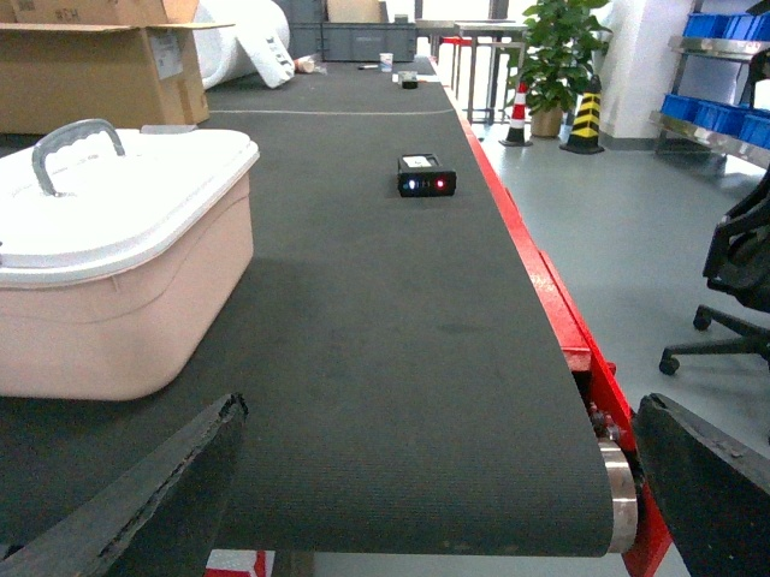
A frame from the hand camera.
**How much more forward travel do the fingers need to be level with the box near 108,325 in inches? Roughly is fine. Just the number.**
8

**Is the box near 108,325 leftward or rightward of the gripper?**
left

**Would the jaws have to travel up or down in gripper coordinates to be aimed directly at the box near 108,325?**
down

